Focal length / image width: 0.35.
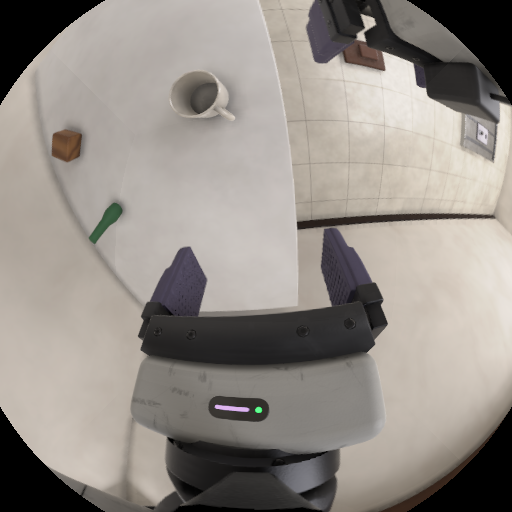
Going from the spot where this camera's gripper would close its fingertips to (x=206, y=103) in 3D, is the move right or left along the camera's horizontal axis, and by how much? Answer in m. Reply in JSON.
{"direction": "left", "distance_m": 0.103}

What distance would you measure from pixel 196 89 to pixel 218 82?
112 mm

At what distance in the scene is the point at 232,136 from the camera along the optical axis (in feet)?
1.051

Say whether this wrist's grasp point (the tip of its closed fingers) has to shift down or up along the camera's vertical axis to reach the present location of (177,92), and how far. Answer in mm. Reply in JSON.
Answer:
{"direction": "up", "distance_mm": 288}

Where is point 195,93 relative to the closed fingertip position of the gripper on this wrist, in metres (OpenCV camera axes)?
(-0.126, -0.335, 0.113)

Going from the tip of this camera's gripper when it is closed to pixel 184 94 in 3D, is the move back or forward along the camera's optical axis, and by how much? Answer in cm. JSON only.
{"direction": "forward", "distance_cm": 9.1}

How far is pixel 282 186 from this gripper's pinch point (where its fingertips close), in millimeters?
318

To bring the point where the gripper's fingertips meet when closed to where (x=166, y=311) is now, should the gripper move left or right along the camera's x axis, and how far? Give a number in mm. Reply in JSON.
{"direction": "left", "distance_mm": 53}

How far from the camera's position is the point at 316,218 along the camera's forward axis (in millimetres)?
1356

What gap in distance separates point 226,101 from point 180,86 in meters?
0.096

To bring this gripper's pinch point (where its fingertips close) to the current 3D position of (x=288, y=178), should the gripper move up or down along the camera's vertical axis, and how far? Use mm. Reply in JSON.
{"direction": "up", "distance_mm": 180}

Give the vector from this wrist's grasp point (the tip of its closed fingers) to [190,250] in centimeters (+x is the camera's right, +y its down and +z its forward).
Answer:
(-5.0, -0.5, -0.6)

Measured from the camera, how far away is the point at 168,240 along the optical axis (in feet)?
1.680

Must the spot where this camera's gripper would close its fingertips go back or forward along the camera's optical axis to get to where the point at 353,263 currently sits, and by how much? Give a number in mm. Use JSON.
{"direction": "back", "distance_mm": 47}

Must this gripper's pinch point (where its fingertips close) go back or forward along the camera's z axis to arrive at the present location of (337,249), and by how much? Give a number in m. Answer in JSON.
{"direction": "back", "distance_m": 0.036}

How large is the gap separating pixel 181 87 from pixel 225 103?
0.093 m

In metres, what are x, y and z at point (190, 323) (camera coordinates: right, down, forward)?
(-0.027, 0.028, 0.068)

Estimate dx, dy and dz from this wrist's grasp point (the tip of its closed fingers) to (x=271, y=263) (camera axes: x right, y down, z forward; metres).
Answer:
(0.047, 0.023, 0.432)

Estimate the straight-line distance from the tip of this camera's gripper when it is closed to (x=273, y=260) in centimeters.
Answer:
42.7

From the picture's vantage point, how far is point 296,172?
1120 millimetres
